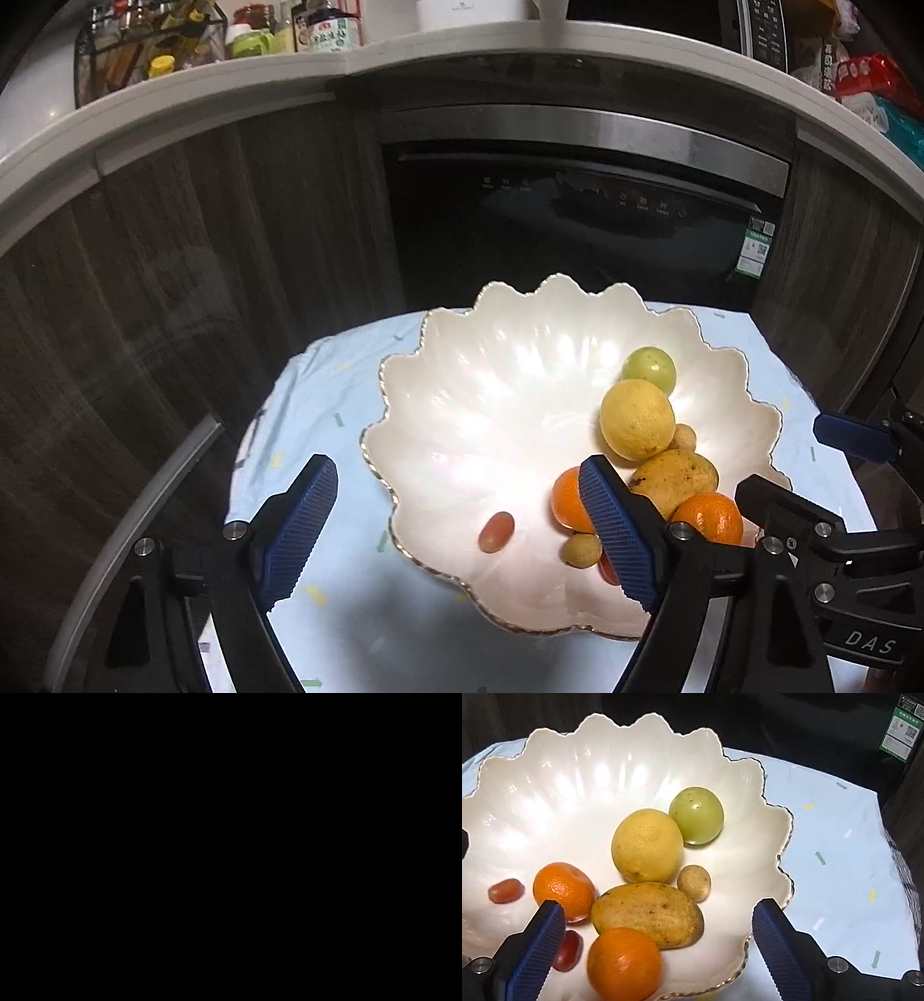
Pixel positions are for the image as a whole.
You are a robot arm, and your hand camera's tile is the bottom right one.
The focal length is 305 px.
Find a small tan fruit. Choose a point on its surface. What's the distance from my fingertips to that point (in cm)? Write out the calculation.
Where the fingertips would meet: pixel (660, 904), depth ≈ 12.9 cm
Small tan fruit: pixel (694, 883), depth ≈ 21.8 cm
Forward = object depth − fingertip depth = 21.8 − 12.9 = 8.9 cm
Right of the fingertips ≈ 2.5 cm
Down from the fingertips ≈ 0.9 cm
Distance = √(forward² + right² + down²) = √(8.9² + 2.5² + 0.9²) = 9.3 cm
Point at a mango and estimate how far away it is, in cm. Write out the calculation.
Position in the image: (646, 914)
Opposite edges: (596, 900), (703, 927)
Apparent size = √((703 − 596)² + (927 − 900)²) = 110 px
True size ≈ 7.4 cm
Distance = focal length × true size / apparent size = 305 × 7.4 / 110 = 20.5 cm
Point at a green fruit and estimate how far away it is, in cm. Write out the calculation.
Position in the image: (696, 815)
Opposite edges: (684, 789), (712, 841)
Apparent size = √((712 − 684)² + (841 − 789)²) = 59 px
True size ≈ 4.9 cm
Distance = focal length × true size / apparent size = 305 × 4.9 / 59 = 25.3 cm
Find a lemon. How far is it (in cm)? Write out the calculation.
Position in the image: (648, 846)
Opposite edges: (610, 845), (684, 847)
Apparent size = √((684 − 610)² + (847 − 845)²) = 74 px
True size ≈ 5.3 cm
Distance = focal length × true size / apparent size = 305 × 5.3 / 74 = 21.8 cm
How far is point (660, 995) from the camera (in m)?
0.141
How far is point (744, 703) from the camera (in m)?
0.427
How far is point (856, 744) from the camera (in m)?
0.341
